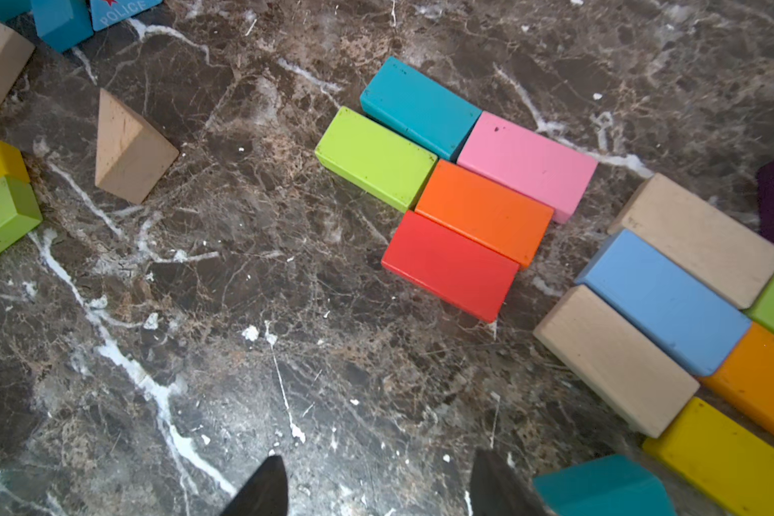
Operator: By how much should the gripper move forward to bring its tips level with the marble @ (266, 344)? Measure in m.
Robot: 0.088 metres.
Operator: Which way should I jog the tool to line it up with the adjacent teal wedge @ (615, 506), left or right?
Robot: Right.
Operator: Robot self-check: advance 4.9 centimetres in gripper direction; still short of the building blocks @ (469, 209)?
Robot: Yes.
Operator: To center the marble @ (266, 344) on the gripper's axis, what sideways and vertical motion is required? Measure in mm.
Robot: Left 65 millimetres, down 26 millimetres.
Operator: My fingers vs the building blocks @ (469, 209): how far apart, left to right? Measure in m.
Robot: Right 0.041 metres.
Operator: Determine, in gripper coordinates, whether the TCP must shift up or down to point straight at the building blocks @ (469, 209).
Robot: Up.
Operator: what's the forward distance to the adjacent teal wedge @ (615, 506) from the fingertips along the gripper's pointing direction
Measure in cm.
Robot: 1.5 centimetres.
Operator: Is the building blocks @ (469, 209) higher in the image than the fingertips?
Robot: Yes.
